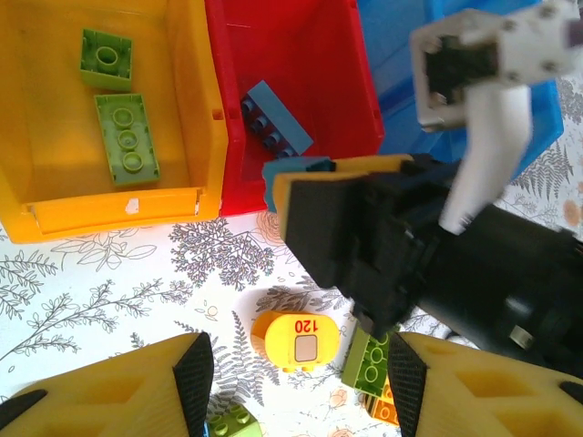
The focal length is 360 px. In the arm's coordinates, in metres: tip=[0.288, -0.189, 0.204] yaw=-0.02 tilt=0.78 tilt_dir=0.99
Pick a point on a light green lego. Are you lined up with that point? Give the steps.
Light green lego: at (238, 422)
Going straight down, the gripper lands at: (180, 310)
Error right in the image ≈ 0.039 m
Error up in the image ≈ -0.076 m
Image right, in the arm's axes = (cos(yaw), sin(yaw)) = (cos(-0.02), sin(-0.02)) = (1.000, -0.020)
Image up, in the arm's axes = (-sin(yaw), cos(yaw)) = (0.020, 1.000)
Move = error right · image right + error up · image up = 0.039 · (1.000, -0.020) + (-0.076) · (0.020, 1.000) = (0.037, -0.077) m
Target = tip + move = (0.288, -0.189) + (0.037, -0.077) = (0.325, -0.266) m
Length of the move = √(0.037² + (-0.077)²) = 0.085 m
Lined up (within 0.02 m)? 0.085 ≥ 0.02, so no
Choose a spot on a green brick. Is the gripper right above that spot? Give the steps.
Green brick: at (128, 141)
Going straight down, the gripper lands at: (180, 310)
Error right in the image ≈ -0.042 m
Error up in the image ≈ 0.117 m
Image right, in the arm's axes = (cos(yaw), sin(yaw)) = (cos(-0.02), sin(-0.02)) = (1.000, -0.020)
Image up, in the arm's axes = (-sin(yaw), cos(yaw)) = (0.020, 1.000)
Move = error right · image right + error up · image up = -0.042 · (1.000, -0.020) + 0.117 · (0.020, 1.000) = (-0.040, 0.118) m
Target = tip + move = (0.288, -0.189) + (-0.040, 0.118) = (0.248, -0.071) m
Length of the move = √((-0.040)² + 0.118²) = 0.125 m
Lined up (within 0.02 m)? 0.125 ≥ 0.02, so no
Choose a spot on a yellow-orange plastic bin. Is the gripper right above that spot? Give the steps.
Yellow-orange plastic bin: at (57, 182)
Going straight down, the gripper lands at: (180, 310)
Error right in the image ≈ -0.083 m
Error up in the image ≈ 0.084 m
Image right, in the arm's axes = (cos(yaw), sin(yaw)) = (cos(-0.02), sin(-0.02)) = (1.000, -0.020)
Image up, in the arm's axes = (-sin(yaw), cos(yaw)) = (0.020, 1.000)
Move = error right · image right + error up · image up = -0.083 · (1.000, -0.020) + 0.084 · (0.020, 1.000) = (-0.081, 0.086) m
Target = tip + move = (0.288, -0.189) + (-0.081, 0.086) = (0.207, -0.103) m
Length of the move = √((-0.081)² + 0.086²) = 0.118 m
Lined up (within 0.02 m)? 0.118 ≥ 0.02, so no
